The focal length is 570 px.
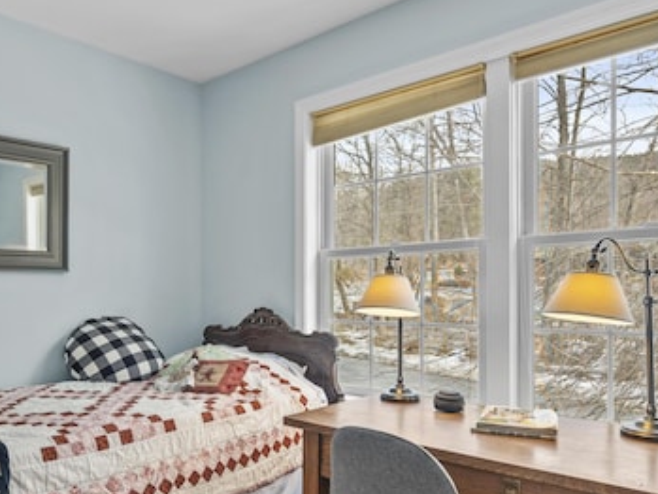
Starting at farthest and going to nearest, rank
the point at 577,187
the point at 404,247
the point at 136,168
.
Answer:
the point at 136,168 > the point at 404,247 > the point at 577,187

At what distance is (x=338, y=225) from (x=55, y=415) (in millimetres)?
1691

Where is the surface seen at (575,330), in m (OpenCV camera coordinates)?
(0.91, 0.33, 2.25)

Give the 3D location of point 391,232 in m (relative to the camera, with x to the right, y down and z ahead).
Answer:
(0.29, -0.06, 2.85)

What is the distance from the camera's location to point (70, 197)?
290 cm

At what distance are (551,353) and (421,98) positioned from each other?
4.06 ft

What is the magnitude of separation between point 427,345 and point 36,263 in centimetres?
194

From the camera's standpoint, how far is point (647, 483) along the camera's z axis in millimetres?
1347

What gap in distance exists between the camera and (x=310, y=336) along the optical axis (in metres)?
2.87

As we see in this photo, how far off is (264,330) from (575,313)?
169cm

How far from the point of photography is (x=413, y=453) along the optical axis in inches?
54.8

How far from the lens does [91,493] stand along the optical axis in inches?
65.4

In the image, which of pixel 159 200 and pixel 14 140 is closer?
pixel 14 140

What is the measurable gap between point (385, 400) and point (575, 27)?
5.08ft

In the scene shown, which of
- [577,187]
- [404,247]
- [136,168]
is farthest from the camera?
[136,168]

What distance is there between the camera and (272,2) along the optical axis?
2.73 meters

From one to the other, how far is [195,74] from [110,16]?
0.78m

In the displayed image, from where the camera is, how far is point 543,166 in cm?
242

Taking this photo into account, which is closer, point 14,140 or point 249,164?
point 14,140

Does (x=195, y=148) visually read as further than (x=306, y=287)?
Yes

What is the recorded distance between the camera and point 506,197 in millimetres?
2409

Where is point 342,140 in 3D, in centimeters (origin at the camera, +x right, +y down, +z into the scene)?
(5, -53, 300)

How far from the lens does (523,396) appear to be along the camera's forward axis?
7.62 feet
